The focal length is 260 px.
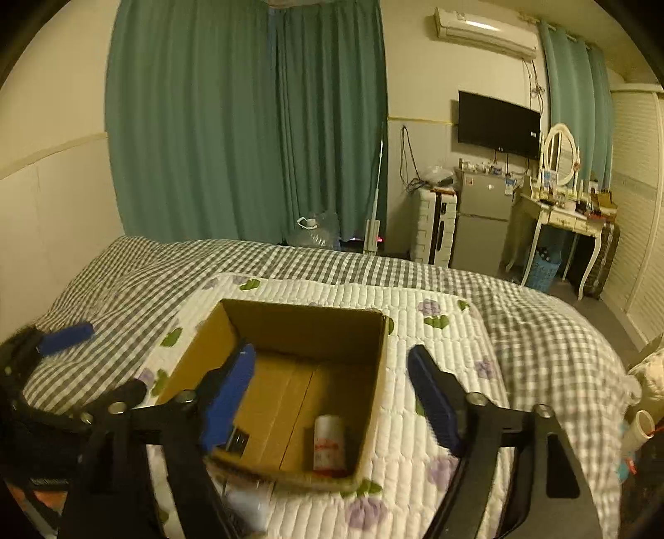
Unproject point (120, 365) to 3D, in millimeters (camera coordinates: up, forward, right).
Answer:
(-138, 283, -335)

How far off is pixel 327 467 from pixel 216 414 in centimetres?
20.3

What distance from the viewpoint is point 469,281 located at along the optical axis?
48.1 centimetres

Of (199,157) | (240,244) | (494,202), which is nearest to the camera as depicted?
(240,244)

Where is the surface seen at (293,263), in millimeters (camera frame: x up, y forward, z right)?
(34, 567, -85)

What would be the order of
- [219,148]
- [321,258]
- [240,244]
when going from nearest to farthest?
[321,258], [240,244], [219,148]

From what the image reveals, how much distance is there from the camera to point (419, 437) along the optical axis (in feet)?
0.808

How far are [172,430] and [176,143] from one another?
1404 mm

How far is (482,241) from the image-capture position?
1.578m

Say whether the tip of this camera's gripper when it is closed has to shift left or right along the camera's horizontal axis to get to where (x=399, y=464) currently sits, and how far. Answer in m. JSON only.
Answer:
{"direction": "right", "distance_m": 0.075}

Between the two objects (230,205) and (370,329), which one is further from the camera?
(230,205)

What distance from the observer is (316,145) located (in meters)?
1.993

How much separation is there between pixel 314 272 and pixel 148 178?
39.24 inches

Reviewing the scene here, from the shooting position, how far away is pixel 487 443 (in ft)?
0.173

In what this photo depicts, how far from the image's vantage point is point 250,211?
172.5cm

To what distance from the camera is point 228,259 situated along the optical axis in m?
0.566

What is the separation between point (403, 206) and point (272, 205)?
108.5cm

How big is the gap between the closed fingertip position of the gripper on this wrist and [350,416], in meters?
0.205

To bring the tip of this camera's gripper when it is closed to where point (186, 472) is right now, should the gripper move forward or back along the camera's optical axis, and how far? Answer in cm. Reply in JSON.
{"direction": "back", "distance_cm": 8.6}

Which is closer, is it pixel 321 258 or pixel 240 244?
pixel 321 258

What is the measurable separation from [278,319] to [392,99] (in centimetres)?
202.4

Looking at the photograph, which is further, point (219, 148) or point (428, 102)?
point (428, 102)

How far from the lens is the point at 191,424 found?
2.47 inches

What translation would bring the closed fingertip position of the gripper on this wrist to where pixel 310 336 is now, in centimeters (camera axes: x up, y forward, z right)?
(-4.0, 19.7, -2.9)

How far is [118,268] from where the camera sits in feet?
2.022

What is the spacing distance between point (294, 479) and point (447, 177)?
1756mm

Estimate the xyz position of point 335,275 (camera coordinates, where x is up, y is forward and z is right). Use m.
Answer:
(0.005, 0.523, 0.007)
